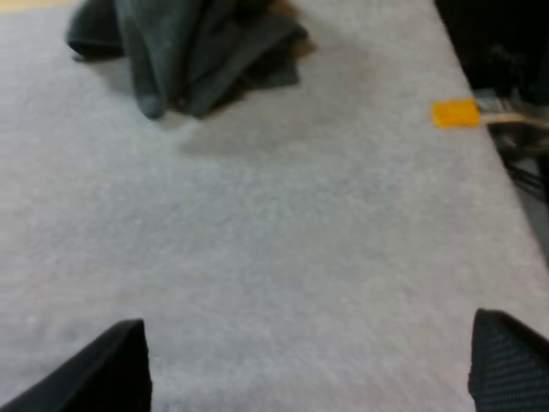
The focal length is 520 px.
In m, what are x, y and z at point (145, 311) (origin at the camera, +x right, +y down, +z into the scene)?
(-0.094, 0.067, 0.362)

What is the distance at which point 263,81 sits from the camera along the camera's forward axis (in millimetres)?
468

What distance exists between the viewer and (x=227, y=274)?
1.213 ft

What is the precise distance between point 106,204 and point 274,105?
0.169 m

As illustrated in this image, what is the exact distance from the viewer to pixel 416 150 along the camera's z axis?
41.1 cm

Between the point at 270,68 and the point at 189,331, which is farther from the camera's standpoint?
the point at 270,68

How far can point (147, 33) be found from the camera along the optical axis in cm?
44.0

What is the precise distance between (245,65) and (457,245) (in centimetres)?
23.7

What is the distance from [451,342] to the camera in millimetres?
314

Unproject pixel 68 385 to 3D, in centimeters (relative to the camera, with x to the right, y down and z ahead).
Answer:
(-3.1, 2.5, 7.7)

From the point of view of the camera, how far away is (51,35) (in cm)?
60.4

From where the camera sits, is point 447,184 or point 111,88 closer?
point 447,184

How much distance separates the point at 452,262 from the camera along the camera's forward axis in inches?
13.64

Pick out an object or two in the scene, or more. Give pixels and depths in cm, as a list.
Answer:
- crumpled towel (184, 51): 43.9 cm

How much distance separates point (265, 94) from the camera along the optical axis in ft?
1.574

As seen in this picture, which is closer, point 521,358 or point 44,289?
point 521,358

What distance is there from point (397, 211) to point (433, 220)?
26 mm

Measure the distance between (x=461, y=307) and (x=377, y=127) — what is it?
0.563ft
